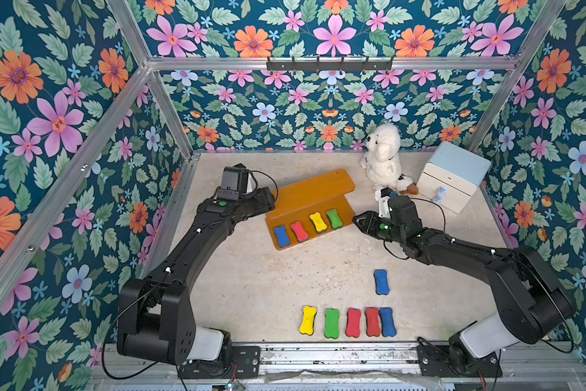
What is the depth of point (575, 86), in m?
0.771
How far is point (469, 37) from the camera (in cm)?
90.6
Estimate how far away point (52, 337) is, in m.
0.642
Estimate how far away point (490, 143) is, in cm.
113.5
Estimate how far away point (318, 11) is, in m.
0.849
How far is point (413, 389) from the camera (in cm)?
72.1
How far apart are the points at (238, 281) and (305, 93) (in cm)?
67.2
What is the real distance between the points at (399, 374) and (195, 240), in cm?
60.5
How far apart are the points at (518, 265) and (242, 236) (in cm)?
76.8
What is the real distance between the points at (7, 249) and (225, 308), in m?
0.498
